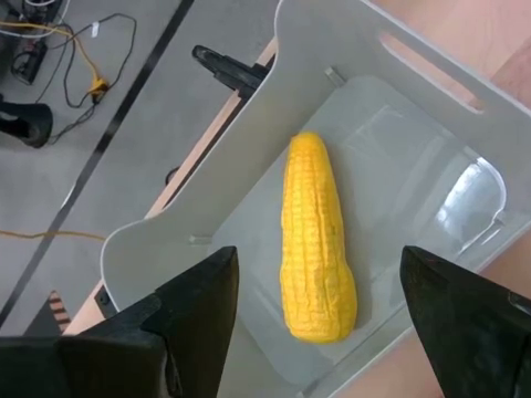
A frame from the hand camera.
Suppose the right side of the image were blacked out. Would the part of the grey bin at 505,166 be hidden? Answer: yes
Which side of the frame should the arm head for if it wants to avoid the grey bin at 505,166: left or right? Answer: left
